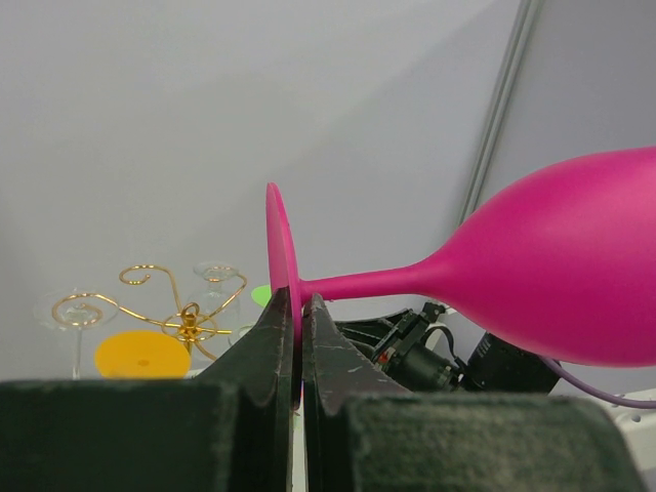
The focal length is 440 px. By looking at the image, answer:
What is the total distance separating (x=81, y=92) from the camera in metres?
0.626

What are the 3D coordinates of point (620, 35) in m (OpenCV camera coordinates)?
(0.534, -0.386, 0.842)

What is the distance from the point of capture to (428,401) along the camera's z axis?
0.034m

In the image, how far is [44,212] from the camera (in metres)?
0.657

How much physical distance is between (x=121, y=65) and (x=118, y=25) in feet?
0.178

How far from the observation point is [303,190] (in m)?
0.888

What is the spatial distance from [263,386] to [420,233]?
106.0cm

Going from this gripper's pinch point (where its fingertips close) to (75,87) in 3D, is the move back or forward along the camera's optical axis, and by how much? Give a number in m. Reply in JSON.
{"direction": "forward", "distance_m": 0.470}

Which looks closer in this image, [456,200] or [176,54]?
[176,54]

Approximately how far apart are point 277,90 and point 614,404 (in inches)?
25.84

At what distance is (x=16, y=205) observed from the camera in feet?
2.080

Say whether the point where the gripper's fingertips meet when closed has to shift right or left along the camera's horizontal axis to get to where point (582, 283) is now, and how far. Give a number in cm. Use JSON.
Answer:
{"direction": "right", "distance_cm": 8.6}

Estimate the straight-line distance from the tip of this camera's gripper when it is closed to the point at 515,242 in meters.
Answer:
0.072

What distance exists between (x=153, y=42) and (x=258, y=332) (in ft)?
2.246

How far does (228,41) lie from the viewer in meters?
0.706

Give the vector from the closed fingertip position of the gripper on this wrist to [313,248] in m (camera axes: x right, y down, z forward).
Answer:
(-0.023, -0.014, 0.803)

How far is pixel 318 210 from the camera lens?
0.923m

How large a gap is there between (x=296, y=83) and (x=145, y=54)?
10.34 inches

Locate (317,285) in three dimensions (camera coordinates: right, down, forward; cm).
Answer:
(-0.4, 1.3, 14.5)

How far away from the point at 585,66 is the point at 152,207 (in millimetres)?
869

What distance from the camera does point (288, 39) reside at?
755mm

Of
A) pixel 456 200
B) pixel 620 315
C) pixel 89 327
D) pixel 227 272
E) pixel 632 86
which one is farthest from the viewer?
pixel 456 200

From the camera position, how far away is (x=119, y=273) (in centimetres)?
73.8

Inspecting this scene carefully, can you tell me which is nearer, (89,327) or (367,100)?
(89,327)

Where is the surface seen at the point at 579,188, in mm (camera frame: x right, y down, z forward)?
(77, -18, 141)

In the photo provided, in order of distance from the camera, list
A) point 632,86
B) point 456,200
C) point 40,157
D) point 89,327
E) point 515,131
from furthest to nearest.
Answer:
point 456,200 → point 515,131 → point 632,86 → point 40,157 → point 89,327

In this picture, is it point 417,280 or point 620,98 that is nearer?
point 417,280
